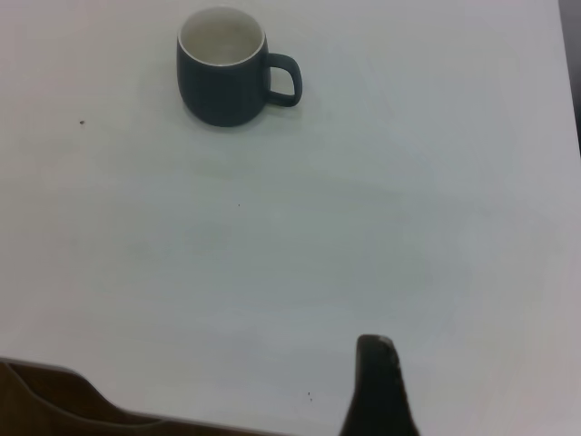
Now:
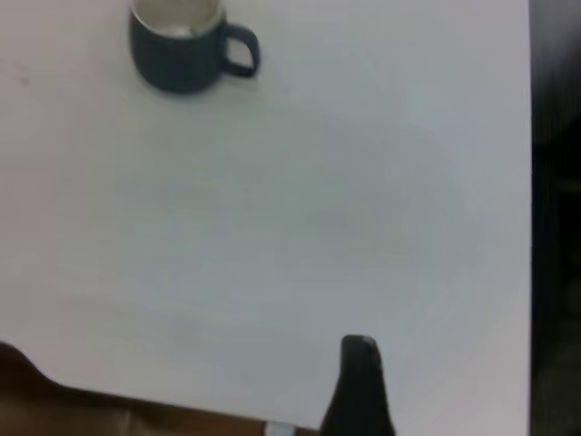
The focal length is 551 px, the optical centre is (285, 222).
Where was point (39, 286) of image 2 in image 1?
[98, 312]
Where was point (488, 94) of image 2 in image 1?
[531, 106]
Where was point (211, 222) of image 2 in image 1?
[262, 242]
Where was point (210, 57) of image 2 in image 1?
[253, 87]
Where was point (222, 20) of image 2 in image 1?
[264, 50]
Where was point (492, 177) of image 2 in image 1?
[545, 185]
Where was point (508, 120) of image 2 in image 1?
[554, 130]
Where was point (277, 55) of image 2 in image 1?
[316, 85]
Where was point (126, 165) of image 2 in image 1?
[178, 194]
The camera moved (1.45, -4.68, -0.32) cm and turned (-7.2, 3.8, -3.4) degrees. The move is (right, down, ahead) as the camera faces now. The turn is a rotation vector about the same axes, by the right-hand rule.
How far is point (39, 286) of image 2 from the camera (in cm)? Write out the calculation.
Match in image 1: (98, 312)
Lens distortion: small
With the camera's turn undone = (98, 312) rotated by (7.2, -3.8, 3.4) degrees = (56, 231)
Disparity in y = 231 − 286 = -55 px
Pixels from centre = 231 − 222 = 9 px
Depth = (focal length × move down − pixels from centre × move ahead) ÷ disparity = (551 × (-4.68) − 9 × (-0.32)) ÷ (-55) = (-2578.68 − (-2.88)) ÷ (-55) = -2575.8 ÷ (-55) = 46.8 cm
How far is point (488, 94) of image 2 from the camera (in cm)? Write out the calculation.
Match in image 1: (531, 106)
Lens distortion: small
With the camera's turn undone = (531, 106) rotated by (7.2, -3.8, 3.4) degrees = (504, 50)
Disparity in y = 50 − 94 = -44 px
Pixels from centre = 50 − 222 = -172 px
Depth = (focal length × move down − pixels from centre × move ahead) ÷ disparity = (551 × (-4.68) − (-172) × (-0.32)) ÷ (-44) = (-2578.68 − 55.04) ÷ (-44) = -2633.72 ÷ (-44) = 59.9 cm
